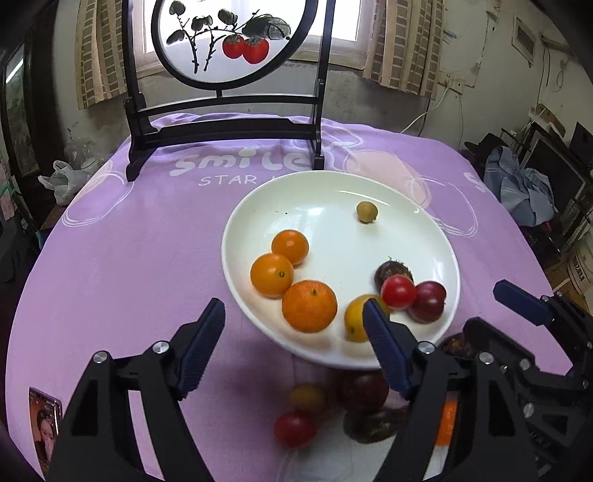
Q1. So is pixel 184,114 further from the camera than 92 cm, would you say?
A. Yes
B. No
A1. B. No

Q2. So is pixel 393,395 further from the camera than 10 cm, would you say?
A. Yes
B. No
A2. A. Yes

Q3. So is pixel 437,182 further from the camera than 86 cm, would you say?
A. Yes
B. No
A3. B. No

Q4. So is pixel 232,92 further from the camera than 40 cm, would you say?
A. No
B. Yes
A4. B. Yes

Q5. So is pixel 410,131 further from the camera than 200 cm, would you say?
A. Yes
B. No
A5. B. No

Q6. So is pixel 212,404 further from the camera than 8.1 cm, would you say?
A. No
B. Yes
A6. B. Yes

